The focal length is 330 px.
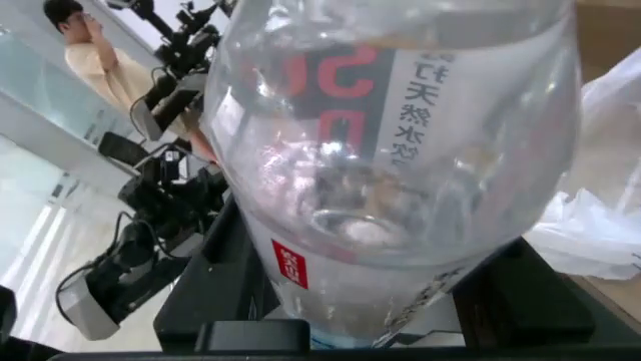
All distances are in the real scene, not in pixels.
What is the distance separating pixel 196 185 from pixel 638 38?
881 mm

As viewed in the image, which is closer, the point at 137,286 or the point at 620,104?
the point at 620,104

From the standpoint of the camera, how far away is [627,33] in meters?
0.638

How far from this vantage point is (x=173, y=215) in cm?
58.6

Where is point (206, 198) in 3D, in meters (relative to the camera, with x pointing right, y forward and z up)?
(-0.209, 0.603, -0.034)

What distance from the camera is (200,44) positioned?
1097mm

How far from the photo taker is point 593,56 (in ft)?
2.124

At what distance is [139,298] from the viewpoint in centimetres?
63.2

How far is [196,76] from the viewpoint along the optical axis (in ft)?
3.654

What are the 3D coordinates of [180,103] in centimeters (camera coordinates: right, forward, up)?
(-47.8, 111.5, 26.2)

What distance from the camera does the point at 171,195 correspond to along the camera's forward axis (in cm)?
58.3

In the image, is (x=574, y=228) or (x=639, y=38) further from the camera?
(x=639, y=38)

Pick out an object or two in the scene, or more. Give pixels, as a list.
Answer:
- bottle [402,150]

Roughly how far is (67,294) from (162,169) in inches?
11.50

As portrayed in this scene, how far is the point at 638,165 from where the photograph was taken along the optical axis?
0.493 m

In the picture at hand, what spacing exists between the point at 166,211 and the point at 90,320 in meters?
0.263

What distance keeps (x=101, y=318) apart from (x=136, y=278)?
0.101 m
